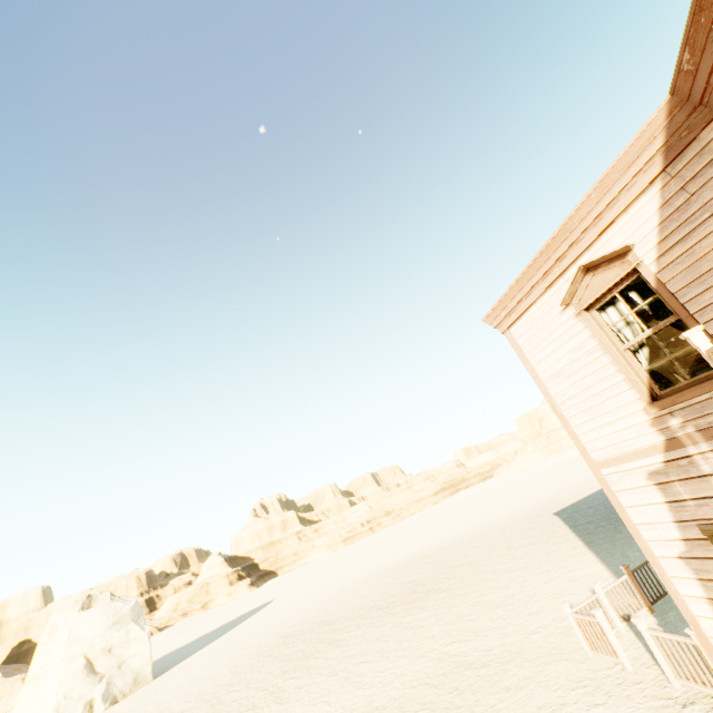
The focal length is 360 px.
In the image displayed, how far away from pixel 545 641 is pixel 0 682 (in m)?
74.8

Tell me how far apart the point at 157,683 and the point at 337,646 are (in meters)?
17.4

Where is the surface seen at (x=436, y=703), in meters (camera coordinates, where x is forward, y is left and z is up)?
(8.45, -1.89, -8.23)

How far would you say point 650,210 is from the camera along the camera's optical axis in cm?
460

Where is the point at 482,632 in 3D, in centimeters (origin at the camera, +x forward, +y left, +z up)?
(1108, -393, -857)

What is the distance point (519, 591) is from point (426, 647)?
13.4ft

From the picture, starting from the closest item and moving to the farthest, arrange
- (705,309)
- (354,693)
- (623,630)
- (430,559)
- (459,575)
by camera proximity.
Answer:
(705,309), (623,630), (354,693), (459,575), (430,559)

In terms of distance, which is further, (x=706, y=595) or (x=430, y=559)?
(x=430, y=559)

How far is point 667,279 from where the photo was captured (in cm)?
461

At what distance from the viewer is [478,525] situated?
1281 inches

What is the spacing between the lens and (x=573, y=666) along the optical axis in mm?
7672

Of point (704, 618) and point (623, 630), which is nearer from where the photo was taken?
point (704, 618)

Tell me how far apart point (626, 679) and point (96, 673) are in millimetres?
31705

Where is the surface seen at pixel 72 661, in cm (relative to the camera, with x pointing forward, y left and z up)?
(2358, 1875, -2015)

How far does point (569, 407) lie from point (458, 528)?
3420cm

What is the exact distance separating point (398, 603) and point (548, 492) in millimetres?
22405

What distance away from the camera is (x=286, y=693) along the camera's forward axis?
1285 cm

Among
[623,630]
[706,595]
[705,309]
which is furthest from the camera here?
[623,630]

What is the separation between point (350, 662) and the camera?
43.4 ft

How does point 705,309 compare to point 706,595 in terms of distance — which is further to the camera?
point 706,595

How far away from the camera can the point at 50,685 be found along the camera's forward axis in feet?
74.0

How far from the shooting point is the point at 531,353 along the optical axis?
705cm

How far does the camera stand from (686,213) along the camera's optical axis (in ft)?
14.0
